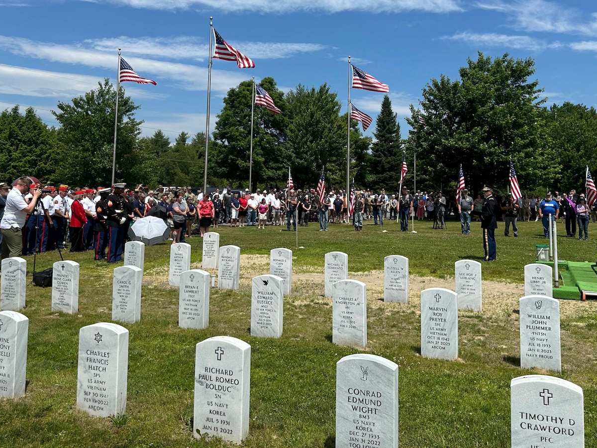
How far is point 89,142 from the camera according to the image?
142 ft

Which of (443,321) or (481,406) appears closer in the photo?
(481,406)

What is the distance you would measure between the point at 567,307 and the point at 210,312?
21.0 ft

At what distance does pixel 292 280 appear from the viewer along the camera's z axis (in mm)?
12908

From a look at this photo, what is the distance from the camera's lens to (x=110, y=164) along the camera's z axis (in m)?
43.0

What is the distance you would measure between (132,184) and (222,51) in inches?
925

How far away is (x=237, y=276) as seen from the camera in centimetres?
1175

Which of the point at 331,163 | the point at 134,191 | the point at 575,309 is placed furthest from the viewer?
the point at 331,163

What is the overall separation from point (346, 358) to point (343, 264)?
661cm

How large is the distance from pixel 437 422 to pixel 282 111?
58.3 m

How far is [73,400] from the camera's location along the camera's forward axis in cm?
550

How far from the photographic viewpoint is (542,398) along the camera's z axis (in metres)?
3.66

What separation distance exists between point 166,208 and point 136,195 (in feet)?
4.62

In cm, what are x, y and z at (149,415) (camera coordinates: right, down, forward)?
(-140, 181, 513)

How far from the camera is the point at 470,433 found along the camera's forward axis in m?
4.64

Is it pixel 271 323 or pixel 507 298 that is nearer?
pixel 271 323

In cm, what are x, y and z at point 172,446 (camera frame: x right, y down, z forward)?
(-106, 188, 457)

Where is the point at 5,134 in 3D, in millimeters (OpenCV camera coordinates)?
(-30505, -9366, 57119)

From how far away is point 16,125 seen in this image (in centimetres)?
5893

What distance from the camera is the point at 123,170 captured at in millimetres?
44634

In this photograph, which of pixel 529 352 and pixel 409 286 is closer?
pixel 529 352

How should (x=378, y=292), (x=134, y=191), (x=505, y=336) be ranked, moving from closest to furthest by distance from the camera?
1. (x=505, y=336)
2. (x=378, y=292)
3. (x=134, y=191)

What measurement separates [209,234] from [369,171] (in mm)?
53653
